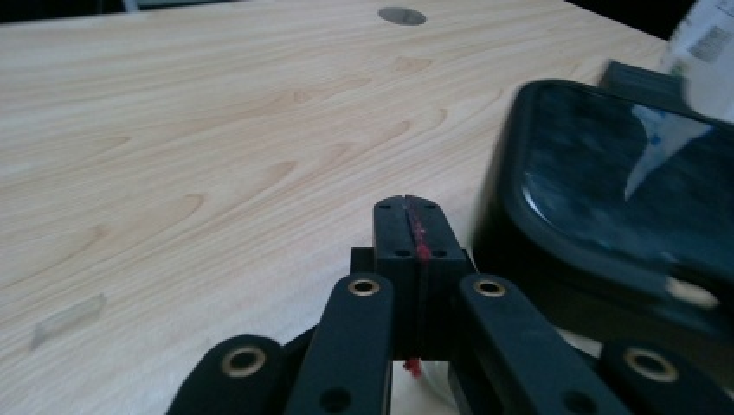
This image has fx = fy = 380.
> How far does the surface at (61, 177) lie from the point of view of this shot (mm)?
Depth: 178 millimeters.
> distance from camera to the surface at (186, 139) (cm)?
It's roughly 20.8 centimeters from the lens.
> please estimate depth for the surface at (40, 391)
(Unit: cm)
About 11.7 centimeters.
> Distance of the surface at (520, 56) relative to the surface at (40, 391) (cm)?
Estimated: 38.5 centimeters.
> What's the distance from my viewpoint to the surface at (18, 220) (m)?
0.159 meters or so.
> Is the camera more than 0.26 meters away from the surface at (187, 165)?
No
